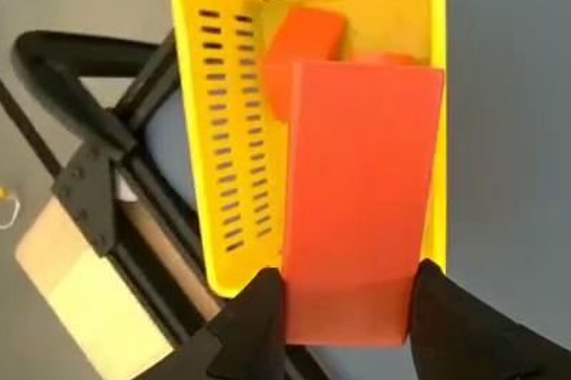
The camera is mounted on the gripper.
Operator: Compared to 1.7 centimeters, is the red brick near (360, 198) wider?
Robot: yep
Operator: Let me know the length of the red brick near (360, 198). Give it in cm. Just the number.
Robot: 6.1
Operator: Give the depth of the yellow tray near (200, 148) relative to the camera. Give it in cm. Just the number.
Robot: 21.5
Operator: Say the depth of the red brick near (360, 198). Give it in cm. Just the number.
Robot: 9.8
